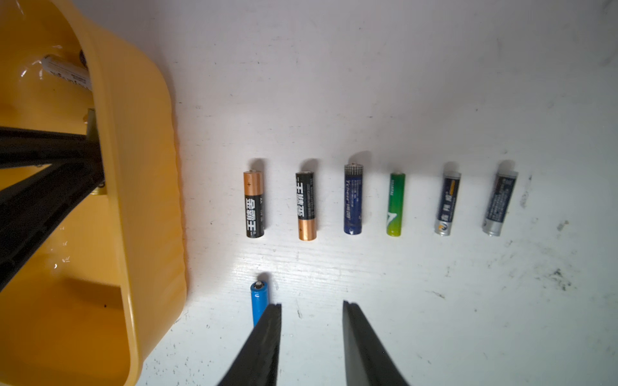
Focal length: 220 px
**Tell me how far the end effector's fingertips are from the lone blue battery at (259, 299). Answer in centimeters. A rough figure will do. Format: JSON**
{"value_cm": 10}

